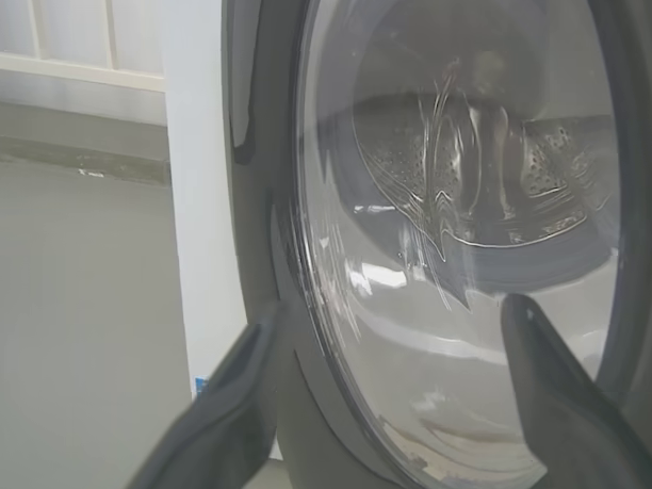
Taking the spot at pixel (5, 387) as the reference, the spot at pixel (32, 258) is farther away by 25.6 cm.
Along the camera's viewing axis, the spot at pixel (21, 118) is 135.9 cm out.
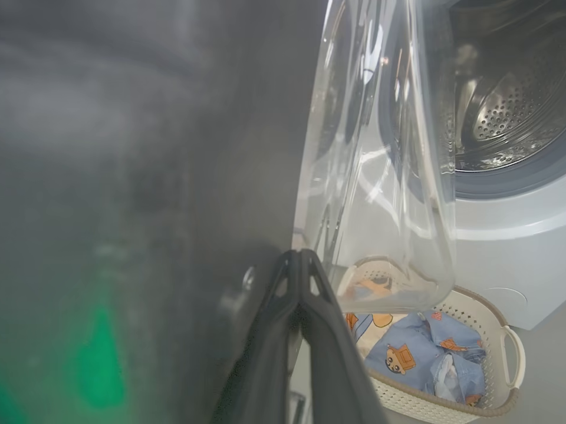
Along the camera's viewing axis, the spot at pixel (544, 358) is 53.6 cm out.
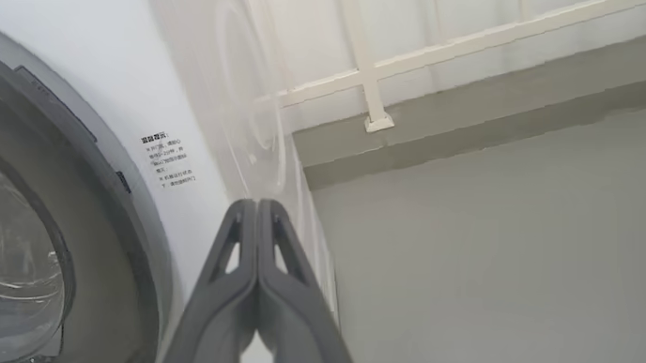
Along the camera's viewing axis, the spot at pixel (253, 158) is 42.7 cm out.
